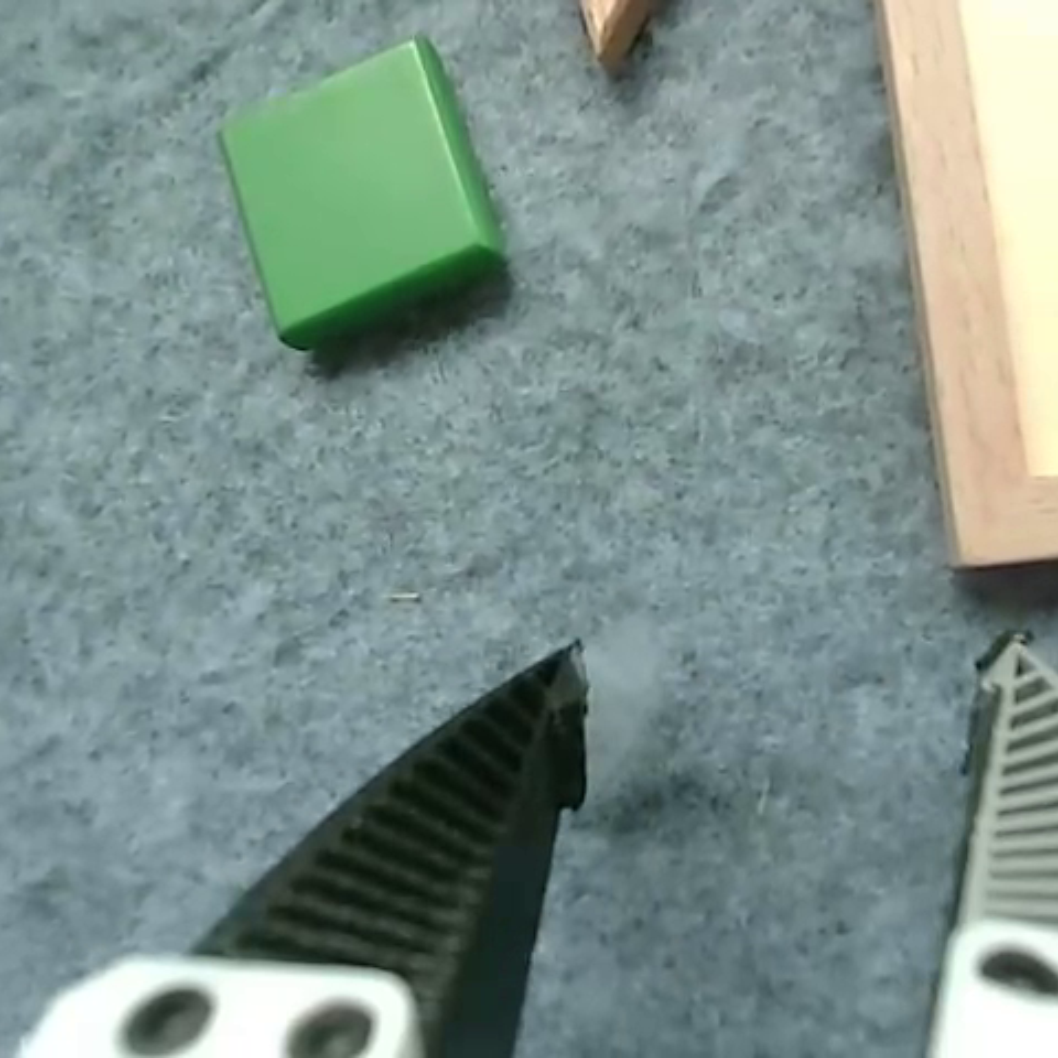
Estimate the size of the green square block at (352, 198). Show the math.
Physical size ~ 3.5 cm
Edge pixels: (248, 237), (473, 153)
Size in pixels = sqrt((473 - 248)**2 + (237 - 153)**2) = 240 px
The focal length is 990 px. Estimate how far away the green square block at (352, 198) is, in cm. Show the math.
Distance = focal length * physical size / size in pixels = 990 * 3.5 / 240 = 14.4 cm
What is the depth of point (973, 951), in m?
0.075
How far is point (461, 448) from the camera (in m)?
0.147
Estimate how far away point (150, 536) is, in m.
0.156
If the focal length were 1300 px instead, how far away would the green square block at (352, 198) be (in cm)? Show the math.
Distance = focal length * physical size / size in pixels = 1300 * 3.5 / 240 = 19.0 cm
